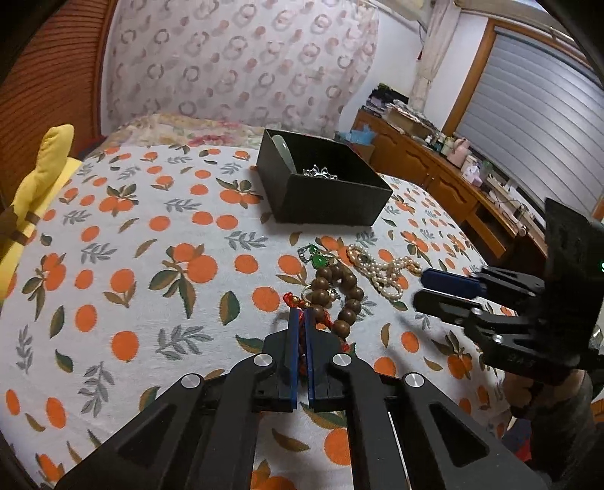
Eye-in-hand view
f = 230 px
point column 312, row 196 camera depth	21.6 centimetres
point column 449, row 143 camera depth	144.0 centimetres
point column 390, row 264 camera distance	23.5 centimetres
